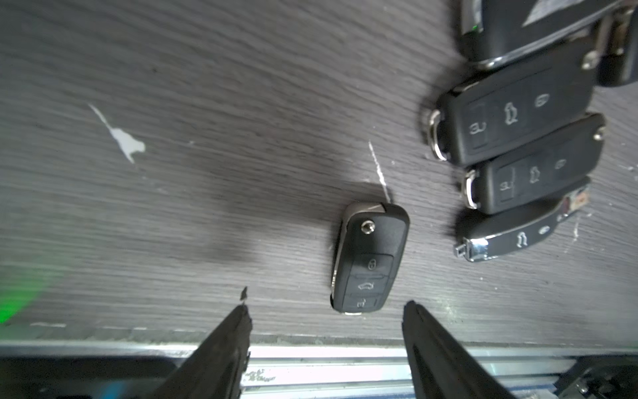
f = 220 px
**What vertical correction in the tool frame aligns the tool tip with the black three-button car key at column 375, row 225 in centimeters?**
up 3.2 centimeters

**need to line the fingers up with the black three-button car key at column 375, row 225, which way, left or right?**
right

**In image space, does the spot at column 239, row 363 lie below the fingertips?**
yes

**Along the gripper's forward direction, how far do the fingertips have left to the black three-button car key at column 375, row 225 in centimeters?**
1.9 centimeters

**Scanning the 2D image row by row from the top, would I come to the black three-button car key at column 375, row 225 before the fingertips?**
yes

